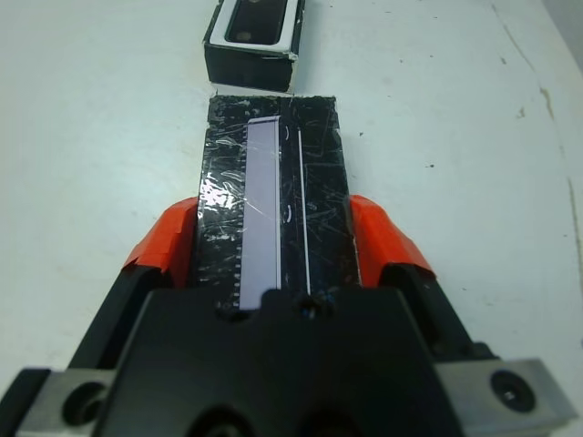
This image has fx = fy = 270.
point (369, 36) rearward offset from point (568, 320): 0.08 metres
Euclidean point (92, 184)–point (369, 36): 0.19 metres
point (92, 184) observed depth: 0.13 metres
